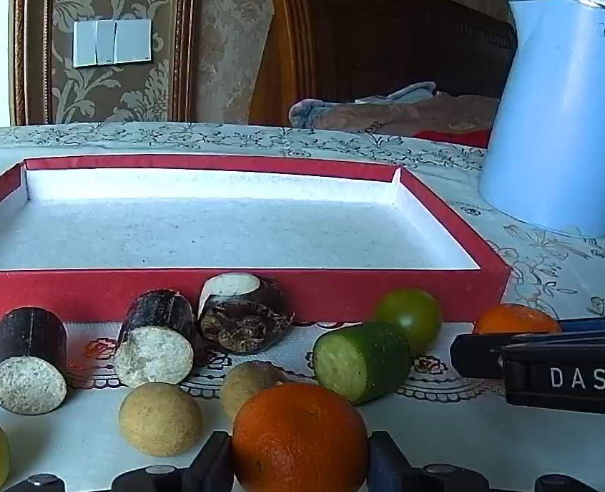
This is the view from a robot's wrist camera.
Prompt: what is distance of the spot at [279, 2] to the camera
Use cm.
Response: 122.7 centimetres

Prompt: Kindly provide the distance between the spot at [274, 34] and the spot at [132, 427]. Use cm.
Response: 123.5 centimetres

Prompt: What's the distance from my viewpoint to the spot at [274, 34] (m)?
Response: 1.260 metres

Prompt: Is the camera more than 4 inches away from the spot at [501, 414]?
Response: yes

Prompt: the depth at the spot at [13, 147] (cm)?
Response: 53.9 centimetres

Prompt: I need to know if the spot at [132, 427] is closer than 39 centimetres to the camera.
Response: yes

